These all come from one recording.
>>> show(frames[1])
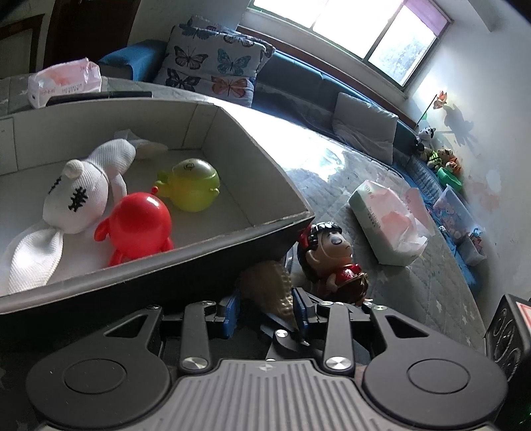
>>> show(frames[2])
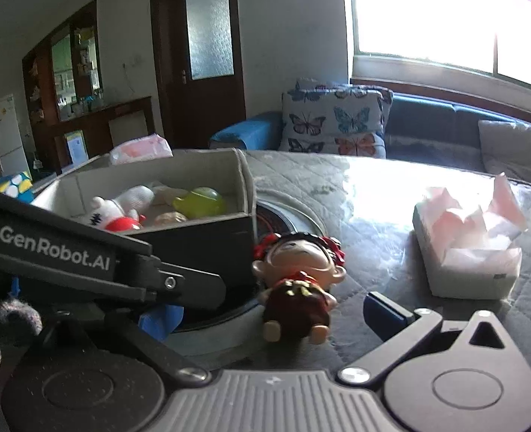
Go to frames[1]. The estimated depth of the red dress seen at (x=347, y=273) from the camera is 21.2 centimeters.
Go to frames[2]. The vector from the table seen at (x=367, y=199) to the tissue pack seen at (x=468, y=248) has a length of 20.1 centimeters.
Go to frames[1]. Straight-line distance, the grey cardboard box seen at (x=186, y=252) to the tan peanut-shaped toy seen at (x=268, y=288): 7.3 centimeters.
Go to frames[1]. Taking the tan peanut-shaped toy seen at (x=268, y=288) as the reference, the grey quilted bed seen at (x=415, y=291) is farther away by 14.0 centimeters.
